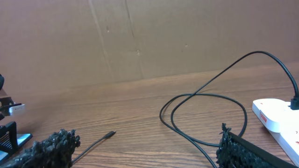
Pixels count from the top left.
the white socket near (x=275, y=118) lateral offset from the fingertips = right 0.223 m
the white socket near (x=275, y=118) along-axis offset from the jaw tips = 0.144 m
